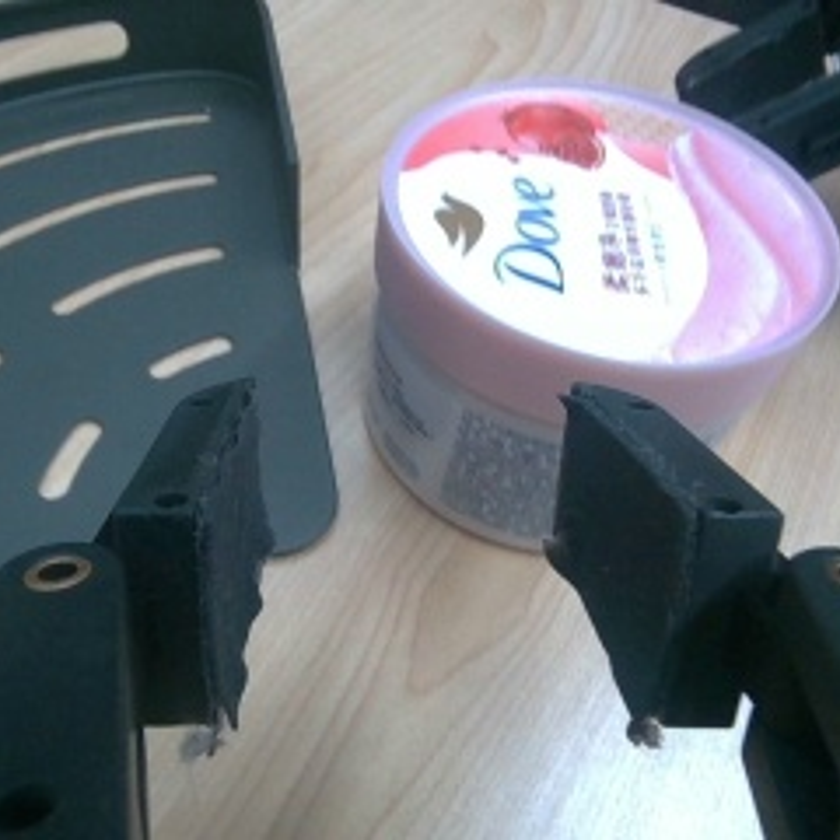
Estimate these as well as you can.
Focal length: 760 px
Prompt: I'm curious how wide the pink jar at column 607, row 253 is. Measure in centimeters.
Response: 11.3 centimeters

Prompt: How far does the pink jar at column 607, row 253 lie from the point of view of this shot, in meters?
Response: 0.150 meters

